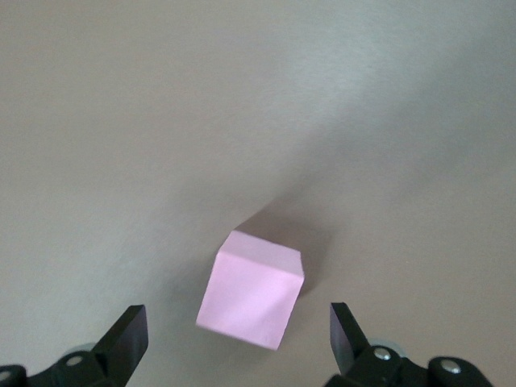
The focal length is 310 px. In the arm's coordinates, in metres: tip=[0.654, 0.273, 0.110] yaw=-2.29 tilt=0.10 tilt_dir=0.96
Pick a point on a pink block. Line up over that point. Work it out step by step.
Pink block: at (256, 278)
Going straight down, the gripper lands at: (251, 272)
Offset right in the picture ≈ 0.004 m
Offset up in the picture ≈ -0.005 m
Picture right, in the arm's axes = (cos(yaw), sin(yaw)) = (cos(-2.29), sin(-2.29)) = (-0.659, -0.752)
Picture up, in the arm's axes = (-sin(yaw), cos(yaw)) = (0.752, -0.659)
Move = offset right * picture right + offset up * picture up = 0.004 * (-0.659, -0.752) + (-0.005) * (0.752, -0.659) = (-0.006, 0.000) m
Goal = tip + move = (0.654, 0.273) + (-0.006, 0.000) = (0.648, 0.273) m
Length of the move = sqrt((-0.006)^2 + 0.000^2) = 0.006 m
Lined up before moving (within 0.02 m)? 0.006 < 0.02, so yes
